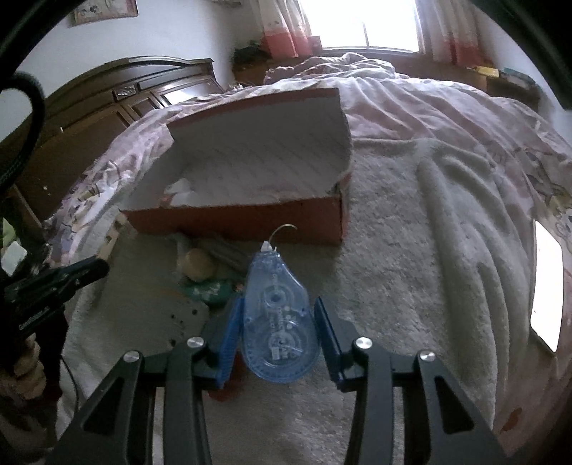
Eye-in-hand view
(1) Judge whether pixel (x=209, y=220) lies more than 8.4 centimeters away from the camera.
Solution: Yes
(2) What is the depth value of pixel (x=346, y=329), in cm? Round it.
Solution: 8
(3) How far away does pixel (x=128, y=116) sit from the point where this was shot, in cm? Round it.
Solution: 83
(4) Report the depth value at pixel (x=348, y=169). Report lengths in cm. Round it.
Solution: 16
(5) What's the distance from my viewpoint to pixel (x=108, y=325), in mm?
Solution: 189
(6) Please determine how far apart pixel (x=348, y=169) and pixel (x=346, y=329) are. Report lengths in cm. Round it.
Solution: 12
